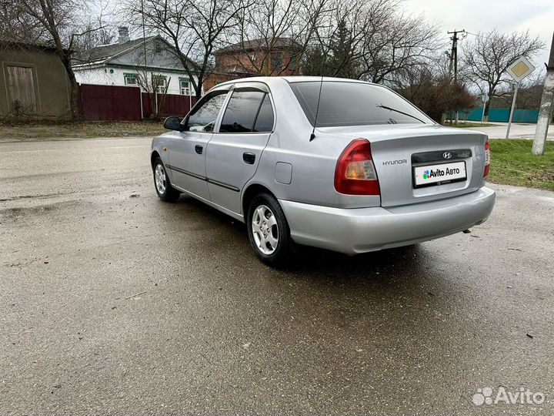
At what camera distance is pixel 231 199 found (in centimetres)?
390

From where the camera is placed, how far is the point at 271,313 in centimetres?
277

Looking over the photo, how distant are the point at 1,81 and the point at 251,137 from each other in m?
21.6

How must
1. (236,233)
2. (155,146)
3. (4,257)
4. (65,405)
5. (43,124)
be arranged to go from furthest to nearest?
(43,124) > (155,146) > (236,233) > (4,257) > (65,405)

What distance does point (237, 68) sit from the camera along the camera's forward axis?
2964 cm

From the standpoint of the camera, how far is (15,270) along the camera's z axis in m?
3.38

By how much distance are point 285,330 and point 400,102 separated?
2534 millimetres

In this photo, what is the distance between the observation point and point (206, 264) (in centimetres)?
358

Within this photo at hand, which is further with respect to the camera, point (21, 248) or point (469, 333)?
point (21, 248)

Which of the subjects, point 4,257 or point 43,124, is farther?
point 43,124

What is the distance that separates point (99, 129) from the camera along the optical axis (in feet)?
63.6

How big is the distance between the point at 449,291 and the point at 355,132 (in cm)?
145

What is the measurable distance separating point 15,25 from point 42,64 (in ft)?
12.9

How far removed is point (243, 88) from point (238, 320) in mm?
2384

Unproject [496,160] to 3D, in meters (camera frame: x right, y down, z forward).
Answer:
(5.71, -1.23, 10.41)

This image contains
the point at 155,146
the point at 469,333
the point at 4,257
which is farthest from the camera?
the point at 155,146

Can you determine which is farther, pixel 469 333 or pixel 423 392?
pixel 469 333

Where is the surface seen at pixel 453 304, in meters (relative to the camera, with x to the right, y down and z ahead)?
(1.29, 0.70, 2.92)

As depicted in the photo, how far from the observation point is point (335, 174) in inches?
109

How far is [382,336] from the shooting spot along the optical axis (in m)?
2.51

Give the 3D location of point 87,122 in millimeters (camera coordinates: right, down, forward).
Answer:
(-10057, -4508, 21234)

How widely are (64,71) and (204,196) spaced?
21389 millimetres

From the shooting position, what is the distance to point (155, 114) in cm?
2589
